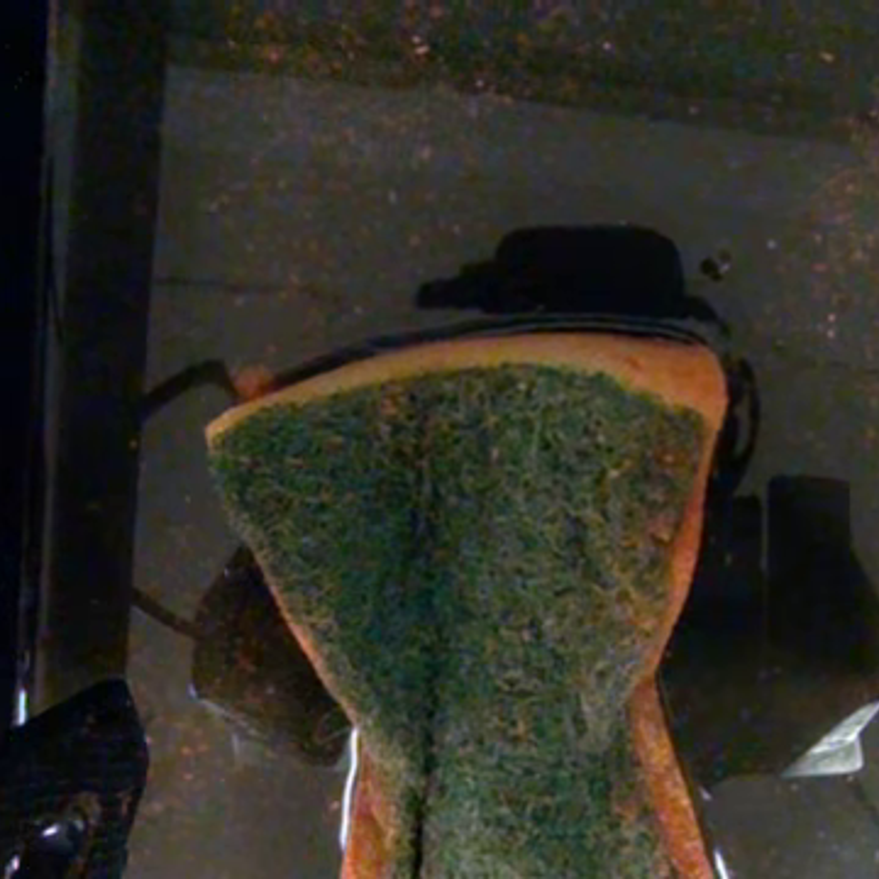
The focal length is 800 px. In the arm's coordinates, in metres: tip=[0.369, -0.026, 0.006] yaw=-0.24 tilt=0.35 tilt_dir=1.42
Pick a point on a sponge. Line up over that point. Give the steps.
Sponge: at (465, 479)
Where the gripper would land: (532, 722)
Offset right in the picture ~ -0.007 m
Offset up in the picture ~ 0.030 m
Picture right, in the arm's axes = (cos(yaw), sin(yaw)) = (cos(-0.24), sin(-0.24)) = (0.971, -0.238)
Picture up, in the arm's axes = (-sin(yaw), cos(yaw)) = (0.238, 0.971)
Move = offset right * picture right + offset up * picture up = -0.007 * (0.971, -0.238) + 0.030 * (0.238, 0.971) = (0.000, 0.031) m
New position = tip + move = (0.369, -0.026) + (0.000, 0.031) = (0.369, 0.005) m
Length of the move = sqrt(0.000**2 + 0.031**2) = 0.031 m
Lined up to begin with (within 0.02 m)? 0.031 >= 0.02, so no
